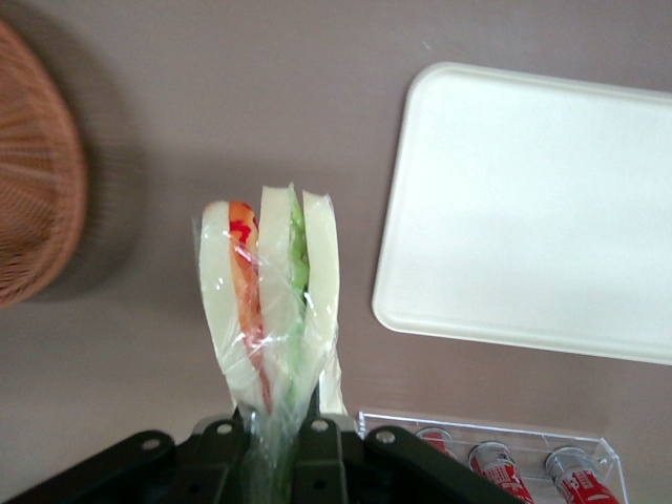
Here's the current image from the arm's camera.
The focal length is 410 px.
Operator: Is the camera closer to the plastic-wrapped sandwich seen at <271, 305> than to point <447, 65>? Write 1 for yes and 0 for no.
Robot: 1
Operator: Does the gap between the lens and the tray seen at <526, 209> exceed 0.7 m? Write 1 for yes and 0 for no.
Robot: 0
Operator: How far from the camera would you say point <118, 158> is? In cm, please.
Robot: Close to 39.4 cm.
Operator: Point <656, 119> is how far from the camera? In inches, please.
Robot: Close to 14.7 in.
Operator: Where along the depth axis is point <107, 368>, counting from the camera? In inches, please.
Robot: Approximately 18.6 in.
